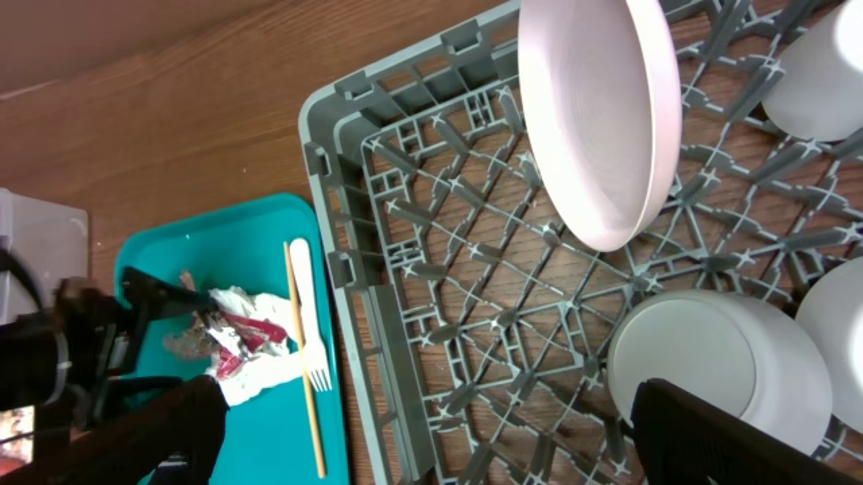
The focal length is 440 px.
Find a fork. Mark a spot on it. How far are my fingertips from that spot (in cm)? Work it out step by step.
Where the fingertips would meet: pixel (426, 401), depth ~ 9.5 cm
Fork: pixel (301, 255), depth ~ 45.8 cm
Forward = object depth - fingertip depth = 45.8 - 9.5 = 36.3 cm
Right of the fingertips ~ -13.2 cm
Down from the fingertips ~ -2.0 cm
Straight-line distance = sqrt(forward**2 + right**2 + down**2) = sqrt(36.3**2 + (-13.2)**2 + (-2.0)**2) = 38.7 cm
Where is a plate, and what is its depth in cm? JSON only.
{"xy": [598, 59], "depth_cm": 25.9}
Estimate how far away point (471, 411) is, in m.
0.384
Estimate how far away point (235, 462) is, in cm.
46.7
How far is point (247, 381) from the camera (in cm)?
43.9
